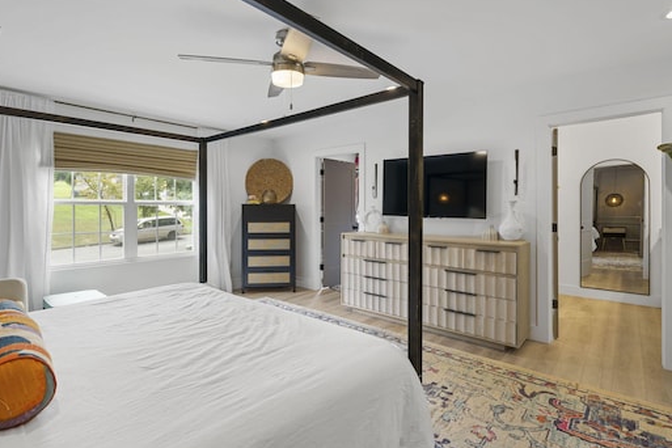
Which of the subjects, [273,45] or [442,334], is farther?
[442,334]

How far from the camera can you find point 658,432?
1.98 metres

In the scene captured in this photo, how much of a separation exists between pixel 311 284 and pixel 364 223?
1.58 meters

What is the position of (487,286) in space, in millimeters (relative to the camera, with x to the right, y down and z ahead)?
(1380, 569, 3251)

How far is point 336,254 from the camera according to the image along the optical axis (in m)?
5.73

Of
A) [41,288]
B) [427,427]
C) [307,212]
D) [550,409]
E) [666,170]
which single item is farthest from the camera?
[307,212]

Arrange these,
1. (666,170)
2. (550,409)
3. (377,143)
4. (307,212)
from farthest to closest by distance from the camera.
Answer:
(307,212)
(377,143)
(666,170)
(550,409)

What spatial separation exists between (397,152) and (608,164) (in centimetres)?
300

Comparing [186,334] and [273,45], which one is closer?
[186,334]

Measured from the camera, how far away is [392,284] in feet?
12.7

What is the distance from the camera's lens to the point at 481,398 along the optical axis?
2330 millimetres

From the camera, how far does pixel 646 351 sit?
3.12 metres

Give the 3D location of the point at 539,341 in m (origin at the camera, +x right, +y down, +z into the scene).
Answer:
(1.90, 1.11, 3.36)

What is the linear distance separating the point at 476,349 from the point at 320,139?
3.42 meters

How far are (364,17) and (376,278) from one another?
8.65 feet

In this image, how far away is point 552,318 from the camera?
338cm

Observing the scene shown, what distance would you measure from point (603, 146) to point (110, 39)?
5672mm

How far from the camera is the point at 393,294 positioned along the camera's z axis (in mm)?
3881

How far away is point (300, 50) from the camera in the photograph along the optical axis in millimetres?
2212

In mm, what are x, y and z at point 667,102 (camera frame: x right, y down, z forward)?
(2535, -927, 2793)

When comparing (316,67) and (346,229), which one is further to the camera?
(346,229)

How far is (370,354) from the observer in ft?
4.49

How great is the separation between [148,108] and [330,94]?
2.11 m
